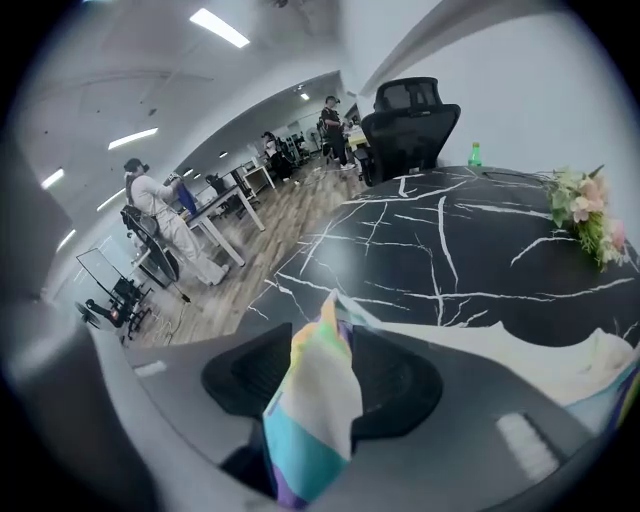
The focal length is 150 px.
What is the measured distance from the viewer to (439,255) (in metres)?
0.147

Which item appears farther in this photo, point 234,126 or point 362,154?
point 234,126

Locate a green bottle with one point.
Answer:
[474, 154]

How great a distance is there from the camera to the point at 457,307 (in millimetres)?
104

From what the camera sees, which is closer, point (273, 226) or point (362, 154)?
point (362, 154)

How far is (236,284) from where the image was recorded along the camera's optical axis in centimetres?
143.1

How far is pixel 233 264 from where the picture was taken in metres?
1.746

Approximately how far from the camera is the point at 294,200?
2.650 meters

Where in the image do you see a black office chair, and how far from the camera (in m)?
[410, 125], 0.530 m

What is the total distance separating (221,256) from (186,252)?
0.908 m

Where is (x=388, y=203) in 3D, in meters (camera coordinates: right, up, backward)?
(0.118, 0.087, -0.257)

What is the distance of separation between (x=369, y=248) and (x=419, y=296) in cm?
8.8

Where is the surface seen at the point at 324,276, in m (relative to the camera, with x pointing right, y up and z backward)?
(0.001, -0.032, -0.186)

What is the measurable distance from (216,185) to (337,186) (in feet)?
8.668

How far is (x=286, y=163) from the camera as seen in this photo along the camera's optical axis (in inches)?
158.61

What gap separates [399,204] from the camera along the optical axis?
243mm

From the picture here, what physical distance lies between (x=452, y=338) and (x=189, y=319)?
2089 mm

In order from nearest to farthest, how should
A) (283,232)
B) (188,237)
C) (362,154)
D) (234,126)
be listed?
(362,154)
(188,237)
(283,232)
(234,126)

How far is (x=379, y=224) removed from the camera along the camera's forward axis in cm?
22.2
